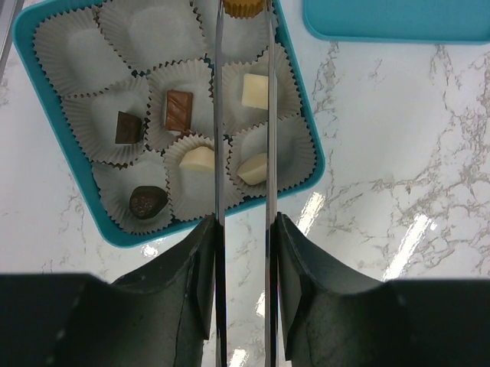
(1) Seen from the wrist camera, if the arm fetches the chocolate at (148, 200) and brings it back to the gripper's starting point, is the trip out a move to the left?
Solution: yes
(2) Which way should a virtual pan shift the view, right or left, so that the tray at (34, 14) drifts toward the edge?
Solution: right
